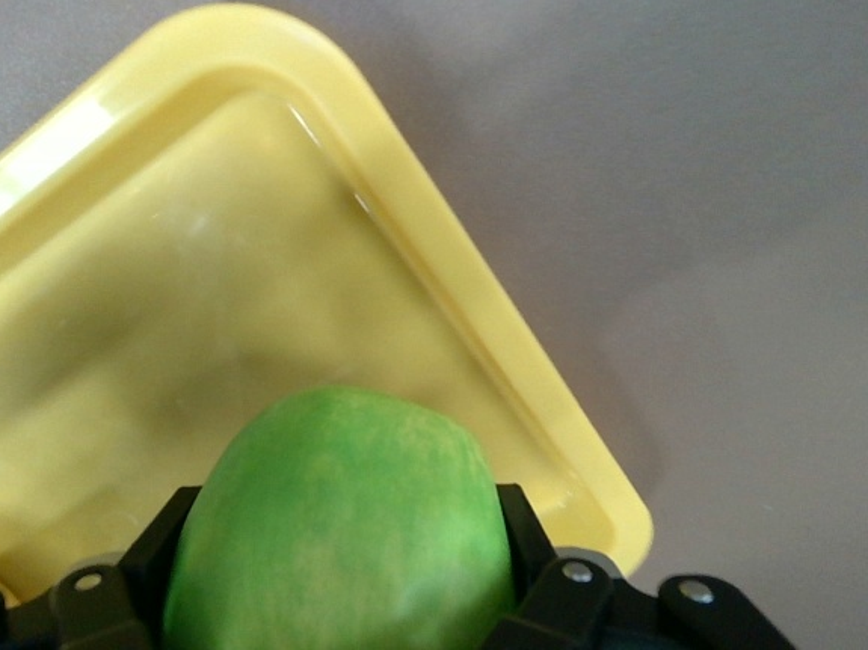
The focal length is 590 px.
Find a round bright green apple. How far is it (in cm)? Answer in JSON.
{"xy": [346, 530], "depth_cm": 10.5}
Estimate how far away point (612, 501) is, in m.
0.216
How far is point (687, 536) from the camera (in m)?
0.277
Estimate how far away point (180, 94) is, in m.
0.148
